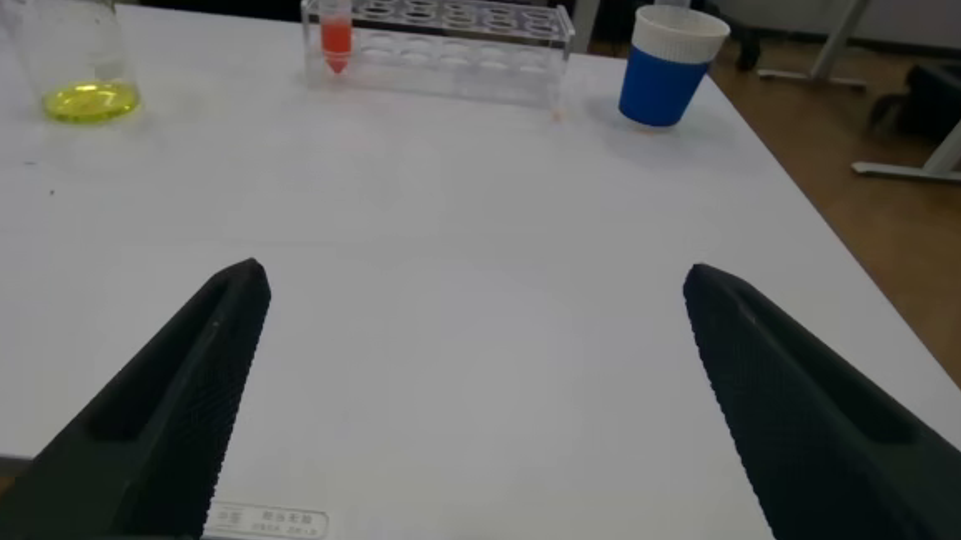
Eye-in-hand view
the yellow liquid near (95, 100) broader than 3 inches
no
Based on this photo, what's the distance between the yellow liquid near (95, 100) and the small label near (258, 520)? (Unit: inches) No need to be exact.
15
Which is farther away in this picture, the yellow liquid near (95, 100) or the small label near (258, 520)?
yellow liquid
